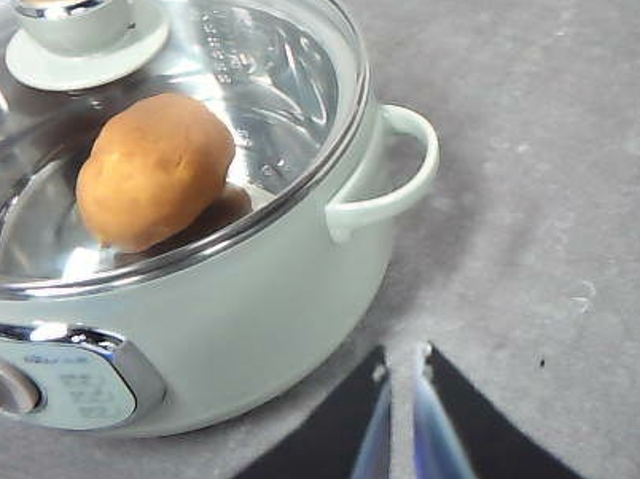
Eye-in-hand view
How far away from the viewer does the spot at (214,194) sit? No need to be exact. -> 40cm
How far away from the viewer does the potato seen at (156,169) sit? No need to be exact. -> 36cm
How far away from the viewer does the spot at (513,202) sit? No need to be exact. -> 45cm
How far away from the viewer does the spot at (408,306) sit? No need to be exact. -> 41cm
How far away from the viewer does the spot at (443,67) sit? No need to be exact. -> 55cm
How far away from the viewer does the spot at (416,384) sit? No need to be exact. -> 11cm
